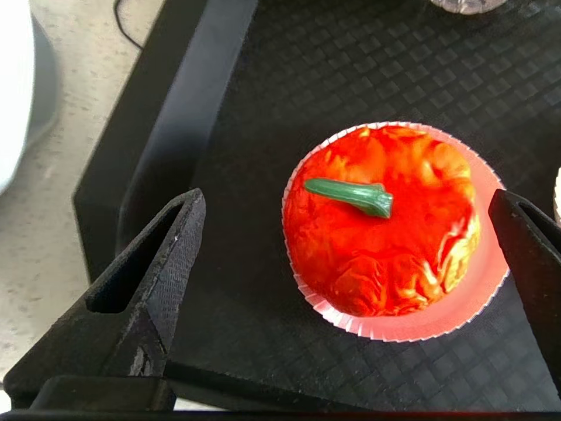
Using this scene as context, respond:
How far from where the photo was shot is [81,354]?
0.220ft

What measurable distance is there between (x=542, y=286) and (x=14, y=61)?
0.869ft

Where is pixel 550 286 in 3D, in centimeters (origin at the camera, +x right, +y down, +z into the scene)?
(6.3, 1.8, 8.1)

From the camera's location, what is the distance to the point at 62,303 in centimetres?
22.1

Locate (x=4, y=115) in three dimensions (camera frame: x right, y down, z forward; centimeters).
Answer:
(-14.5, -5.0, 21.1)

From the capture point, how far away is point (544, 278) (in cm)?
8.3

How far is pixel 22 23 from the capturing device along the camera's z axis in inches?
8.85

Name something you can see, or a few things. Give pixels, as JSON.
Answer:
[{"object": "pumpkin", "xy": [381, 222]}, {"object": "black tray", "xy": [223, 87]}]

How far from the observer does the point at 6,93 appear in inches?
8.34

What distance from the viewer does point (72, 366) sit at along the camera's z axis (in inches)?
2.57

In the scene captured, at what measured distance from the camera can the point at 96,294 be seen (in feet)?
0.26

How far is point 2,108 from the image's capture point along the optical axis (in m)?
0.21
